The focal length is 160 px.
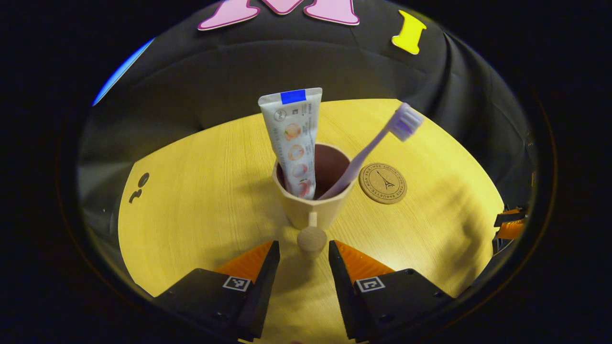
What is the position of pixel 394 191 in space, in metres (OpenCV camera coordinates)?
(0.147, 0.028, 0.224)

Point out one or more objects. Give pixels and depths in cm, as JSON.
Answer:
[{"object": "white toothpaste tube", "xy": [291, 138], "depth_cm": 11.7}, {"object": "lilac toothbrush", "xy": [360, 158], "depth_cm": 10.1}, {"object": "round wooden handle", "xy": [311, 241], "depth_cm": 9.4}, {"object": "beige cup", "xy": [313, 205], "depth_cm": 11.3}, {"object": "wooden desktop", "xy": [201, 190], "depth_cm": 22.5}, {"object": "round cork coaster", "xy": [383, 183], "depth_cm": 23.3}]

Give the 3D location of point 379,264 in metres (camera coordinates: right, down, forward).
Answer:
(0.055, 0.075, 0.087)

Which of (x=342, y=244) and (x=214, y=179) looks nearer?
(x=342, y=244)

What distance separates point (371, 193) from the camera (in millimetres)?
222

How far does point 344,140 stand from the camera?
0.308 meters

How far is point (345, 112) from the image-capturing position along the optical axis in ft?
1.273

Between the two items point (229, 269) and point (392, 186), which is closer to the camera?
point (229, 269)

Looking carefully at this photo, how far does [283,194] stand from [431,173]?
31.6 centimetres

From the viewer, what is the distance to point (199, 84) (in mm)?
214

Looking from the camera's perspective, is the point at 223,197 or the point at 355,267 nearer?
the point at 355,267

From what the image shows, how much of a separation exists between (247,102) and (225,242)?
1.169ft

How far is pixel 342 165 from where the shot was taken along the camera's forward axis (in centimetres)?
15.4

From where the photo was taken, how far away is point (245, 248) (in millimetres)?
170

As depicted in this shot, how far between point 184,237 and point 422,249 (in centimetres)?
36.8

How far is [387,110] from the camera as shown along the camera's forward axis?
0.415 m

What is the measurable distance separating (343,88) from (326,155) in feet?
1.214

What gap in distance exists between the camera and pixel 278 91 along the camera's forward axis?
0.331 m
